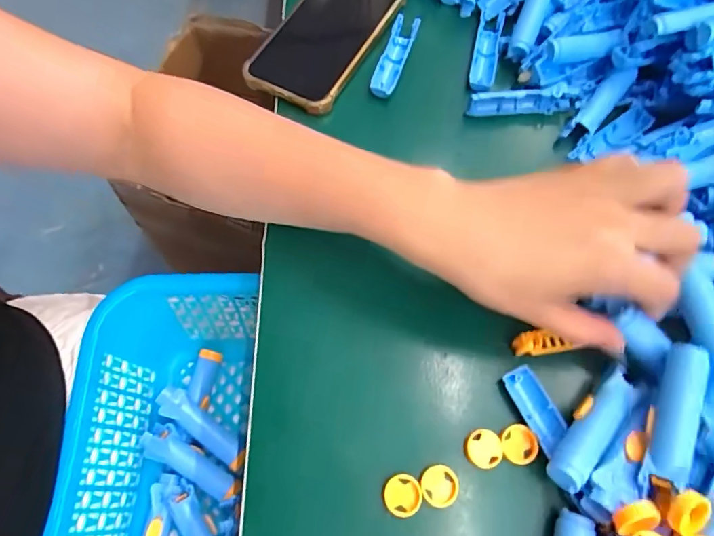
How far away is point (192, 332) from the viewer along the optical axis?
385 millimetres

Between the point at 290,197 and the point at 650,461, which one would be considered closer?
the point at 650,461

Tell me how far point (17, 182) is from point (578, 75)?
51.15 inches

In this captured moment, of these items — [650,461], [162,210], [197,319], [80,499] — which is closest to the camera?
[650,461]

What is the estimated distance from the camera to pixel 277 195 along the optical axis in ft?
0.899

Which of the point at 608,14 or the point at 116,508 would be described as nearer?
the point at 116,508

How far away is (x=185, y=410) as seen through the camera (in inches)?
13.59

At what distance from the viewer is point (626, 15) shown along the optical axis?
359mm

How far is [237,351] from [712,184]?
1.182 feet

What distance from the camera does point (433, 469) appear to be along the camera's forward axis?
248 millimetres

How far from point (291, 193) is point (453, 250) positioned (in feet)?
0.340

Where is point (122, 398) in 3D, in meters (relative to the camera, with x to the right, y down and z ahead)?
(-0.170, 0.095, 0.336)

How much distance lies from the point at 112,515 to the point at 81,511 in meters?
0.028

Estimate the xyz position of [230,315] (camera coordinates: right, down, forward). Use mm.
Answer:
(-101, 38, 368)

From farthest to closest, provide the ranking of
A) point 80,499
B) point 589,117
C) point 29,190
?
point 29,190
point 589,117
point 80,499

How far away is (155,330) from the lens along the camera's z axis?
0.366 metres

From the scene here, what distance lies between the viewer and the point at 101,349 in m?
0.326

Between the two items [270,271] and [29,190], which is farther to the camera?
[29,190]

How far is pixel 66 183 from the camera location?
1.174 m

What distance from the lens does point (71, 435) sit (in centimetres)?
29.2

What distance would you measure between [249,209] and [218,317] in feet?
0.385

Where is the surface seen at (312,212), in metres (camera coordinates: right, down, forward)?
(-0.026, -0.032, 0.269)

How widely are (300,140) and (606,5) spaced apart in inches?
10.84
